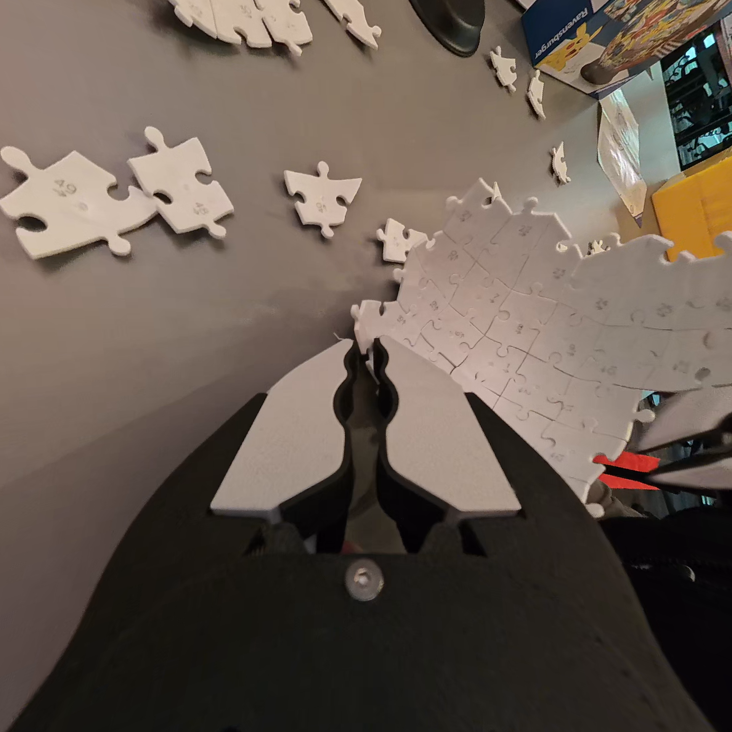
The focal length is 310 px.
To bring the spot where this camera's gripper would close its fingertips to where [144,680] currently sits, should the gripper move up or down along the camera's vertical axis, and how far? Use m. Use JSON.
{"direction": "down", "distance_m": 0.050}

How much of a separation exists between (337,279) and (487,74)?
0.24 meters

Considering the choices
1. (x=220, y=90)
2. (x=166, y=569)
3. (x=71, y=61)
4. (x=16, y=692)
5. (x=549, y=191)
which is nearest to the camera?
(x=166, y=569)

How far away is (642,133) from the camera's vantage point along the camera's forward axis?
51.4 cm

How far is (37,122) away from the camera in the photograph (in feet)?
0.30

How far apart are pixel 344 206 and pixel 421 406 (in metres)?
0.12

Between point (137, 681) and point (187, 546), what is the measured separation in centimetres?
1.9

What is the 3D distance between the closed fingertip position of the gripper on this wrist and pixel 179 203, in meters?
0.09

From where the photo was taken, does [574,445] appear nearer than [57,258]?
No

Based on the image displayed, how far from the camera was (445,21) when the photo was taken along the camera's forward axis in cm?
20.7

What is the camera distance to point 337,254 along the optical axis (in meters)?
0.15

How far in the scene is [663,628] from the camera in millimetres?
184

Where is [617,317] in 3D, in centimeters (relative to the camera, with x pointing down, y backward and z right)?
(-1.8, -11.6, 9.5)

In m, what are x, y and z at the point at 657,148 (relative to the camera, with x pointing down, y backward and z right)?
(-0.400, -0.564, 0.535)

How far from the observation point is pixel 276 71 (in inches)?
5.50

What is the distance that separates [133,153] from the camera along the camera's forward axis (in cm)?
10.5

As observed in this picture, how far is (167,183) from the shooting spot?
10.7 cm

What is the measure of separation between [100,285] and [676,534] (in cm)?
38.5

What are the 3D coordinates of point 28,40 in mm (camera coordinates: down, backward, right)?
(-99, -93, -102)

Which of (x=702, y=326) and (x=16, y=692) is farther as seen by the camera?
(x=702, y=326)

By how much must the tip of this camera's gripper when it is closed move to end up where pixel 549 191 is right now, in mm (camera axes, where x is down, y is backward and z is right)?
(-154, -146, 172)

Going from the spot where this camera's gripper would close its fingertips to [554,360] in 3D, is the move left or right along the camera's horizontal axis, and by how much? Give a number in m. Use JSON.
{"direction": "right", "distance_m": 0.080}

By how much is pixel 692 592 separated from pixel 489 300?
231 millimetres

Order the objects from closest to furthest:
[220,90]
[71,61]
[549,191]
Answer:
1. [71,61]
2. [220,90]
3. [549,191]

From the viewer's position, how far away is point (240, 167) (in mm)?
126

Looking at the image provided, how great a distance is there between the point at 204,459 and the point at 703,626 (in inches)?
11.11

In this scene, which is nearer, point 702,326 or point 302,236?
point 702,326
